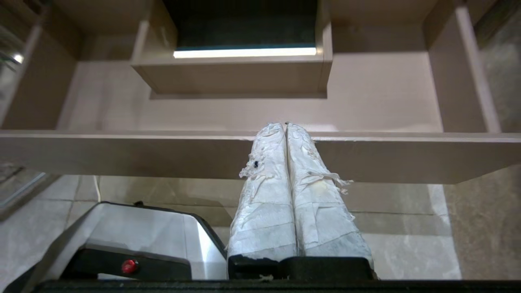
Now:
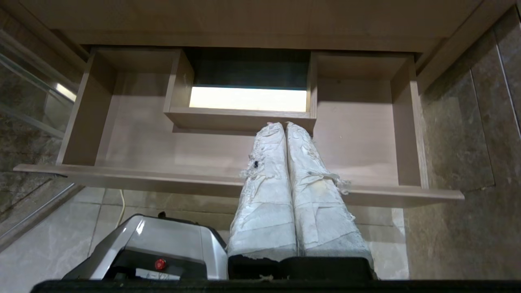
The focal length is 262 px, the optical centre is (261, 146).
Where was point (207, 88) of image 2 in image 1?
[196, 49]
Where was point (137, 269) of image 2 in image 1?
[100, 274]
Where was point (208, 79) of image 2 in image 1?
[196, 40]
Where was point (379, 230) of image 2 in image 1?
[416, 220]
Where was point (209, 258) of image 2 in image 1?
[195, 256]
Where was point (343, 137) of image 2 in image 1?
[366, 94]
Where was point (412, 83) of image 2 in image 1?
[459, 10]
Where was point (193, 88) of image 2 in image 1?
[176, 50]
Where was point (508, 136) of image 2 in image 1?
out of view
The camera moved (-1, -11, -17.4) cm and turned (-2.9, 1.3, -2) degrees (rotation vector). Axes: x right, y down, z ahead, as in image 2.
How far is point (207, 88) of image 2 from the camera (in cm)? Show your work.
Match in image 1: (196, 49)
Lens distortion: small
Corrected for the turn = (196, 49) rotated by (2.9, -1.3, 2) degrees = (192, 31)
Parallax in y = 31 − 88 = -57 px
Pixels from centre = 31 − 146 = -115 px
Depth = (focal length × move down − pixels from centre × move ahead) ÷ parallax = (262 × (-11) − (-115) × (-17.4)) ÷ (-57) = (-2882 − 2001) ÷ (-57) = -4883 ÷ (-57) = 85.7 cm
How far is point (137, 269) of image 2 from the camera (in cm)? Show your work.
Match in image 1: (100, 274)
Lens distortion: small
Corrected for the turn = (100, 274) rotated by (2.9, -1.3, 2) degrees = (91, 254)
Parallax in x = 91 − 137 = -46 px
Pixels from centre = 91 − 261 = -170 px
Depth = (focal length × move right − pixels from centre × move ahead) ÷ parallax = (262 × (-1) − (-170) × (-17.4)) ÷ (-46) = (-262 − 2958) ÷ (-46) = -3220 ÷ (-46) = 70.0 cm
